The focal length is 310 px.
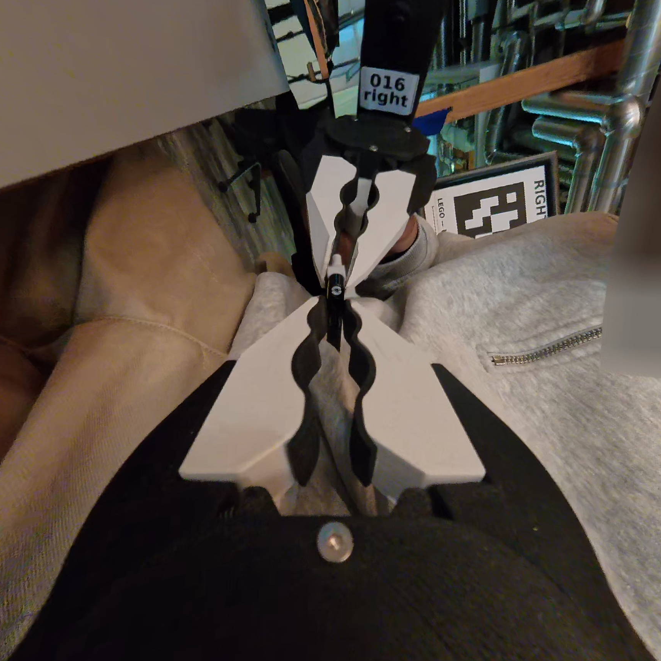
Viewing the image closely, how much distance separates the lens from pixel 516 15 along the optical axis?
10.231ft

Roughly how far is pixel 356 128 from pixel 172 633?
261mm

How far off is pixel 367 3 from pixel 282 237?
2.91 metres

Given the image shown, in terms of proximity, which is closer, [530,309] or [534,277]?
[530,309]

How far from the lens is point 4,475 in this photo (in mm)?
77

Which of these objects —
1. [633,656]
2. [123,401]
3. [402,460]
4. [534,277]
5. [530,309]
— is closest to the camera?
[633,656]

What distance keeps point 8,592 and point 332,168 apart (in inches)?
8.65

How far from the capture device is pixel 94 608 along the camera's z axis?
0.151 ft

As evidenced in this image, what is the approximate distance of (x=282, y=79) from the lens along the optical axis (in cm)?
46.5

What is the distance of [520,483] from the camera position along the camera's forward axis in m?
0.06

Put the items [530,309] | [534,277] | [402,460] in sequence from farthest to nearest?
[534,277], [530,309], [402,460]

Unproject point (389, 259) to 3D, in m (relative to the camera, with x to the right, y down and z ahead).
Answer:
(0.061, -0.072, 0.311)

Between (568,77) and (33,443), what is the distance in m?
3.48

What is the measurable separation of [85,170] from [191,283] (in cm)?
6.9

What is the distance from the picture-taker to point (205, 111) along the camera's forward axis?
0.510ft

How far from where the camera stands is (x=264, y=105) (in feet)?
9.75

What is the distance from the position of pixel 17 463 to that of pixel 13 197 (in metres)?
0.12

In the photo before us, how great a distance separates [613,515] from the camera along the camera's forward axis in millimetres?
119

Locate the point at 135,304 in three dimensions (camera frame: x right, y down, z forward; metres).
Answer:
(-0.078, -0.011, 0.128)

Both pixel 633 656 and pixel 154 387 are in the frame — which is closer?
pixel 633 656

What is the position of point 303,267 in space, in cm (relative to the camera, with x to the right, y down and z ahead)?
(-2.7, -6.6, 32.4)

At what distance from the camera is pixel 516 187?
2.211ft

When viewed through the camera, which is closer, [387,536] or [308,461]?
[387,536]
